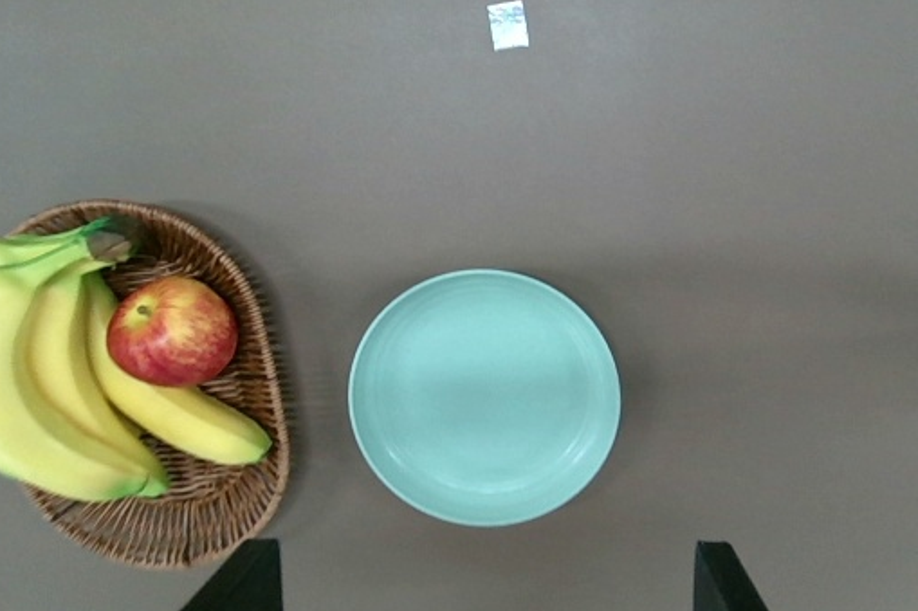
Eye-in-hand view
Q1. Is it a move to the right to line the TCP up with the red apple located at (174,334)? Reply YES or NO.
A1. NO

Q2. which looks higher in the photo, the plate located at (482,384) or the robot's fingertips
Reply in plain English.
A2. The plate located at (482,384) is higher in the photo.

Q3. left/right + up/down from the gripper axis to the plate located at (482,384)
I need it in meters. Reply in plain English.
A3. In the gripper's frame, pointing the fingers straight at the plate located at (482,384) calls for a shift of 0.029 m to the left and 0.039 m down.

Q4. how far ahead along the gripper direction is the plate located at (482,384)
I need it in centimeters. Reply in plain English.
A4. In the gripper's forward direction, the gap from the tips to the plate located at (482,384) measures 36.2 cm.

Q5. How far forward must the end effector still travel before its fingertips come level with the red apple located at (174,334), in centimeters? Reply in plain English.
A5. Only counting the approach direction, the red apple located at (174,334) is forward of the fingertip plane by 28.2 cm.

